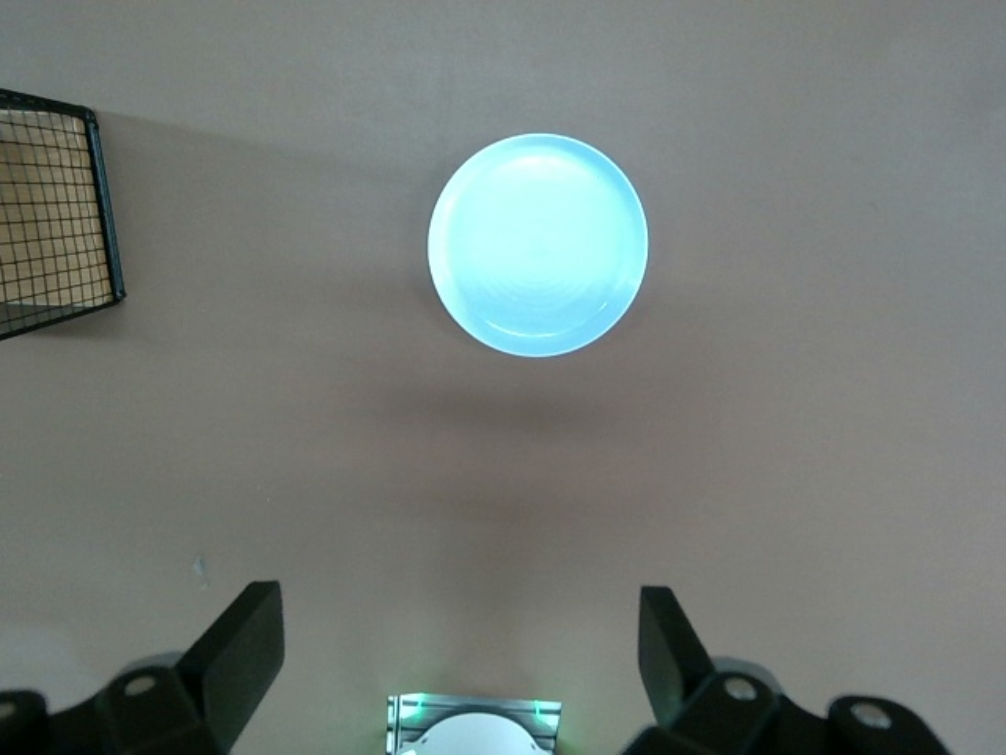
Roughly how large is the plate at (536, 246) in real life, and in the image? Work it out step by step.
Physical size: about 18.6 cm
Edge pixels: (538, 134), (538, 356)
Apparent size = 356 - 134 = 222 px
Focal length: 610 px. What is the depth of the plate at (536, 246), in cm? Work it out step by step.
Distance = focal length * physical size / apparent size = 610 * 18.6 / 222 = 51.1 cm
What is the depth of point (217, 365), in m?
0.56
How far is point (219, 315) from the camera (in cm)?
54.0
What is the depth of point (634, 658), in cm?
67.1
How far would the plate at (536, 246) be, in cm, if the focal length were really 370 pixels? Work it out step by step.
Distance = focal length * physical size / apparent size = 370 * 18.6 / 222 = 31.0 cm
